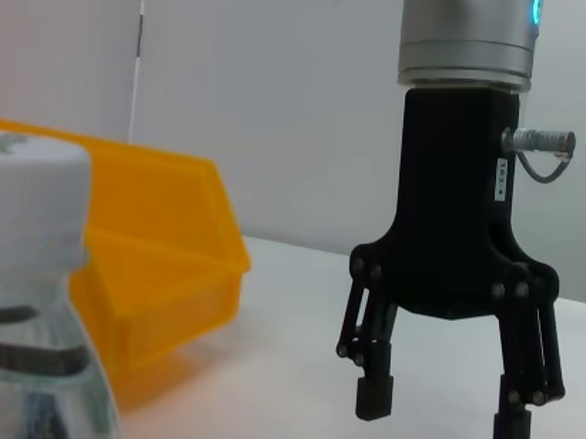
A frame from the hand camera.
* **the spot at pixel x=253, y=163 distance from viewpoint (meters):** 0.89
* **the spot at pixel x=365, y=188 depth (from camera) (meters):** 0.86
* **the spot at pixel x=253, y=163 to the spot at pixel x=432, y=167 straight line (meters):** 0.55
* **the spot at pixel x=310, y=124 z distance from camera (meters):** 0.86
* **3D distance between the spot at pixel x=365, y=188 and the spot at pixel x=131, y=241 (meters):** 0.34
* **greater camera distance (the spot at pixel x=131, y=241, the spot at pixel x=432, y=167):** spot at pixel x=131, y=241
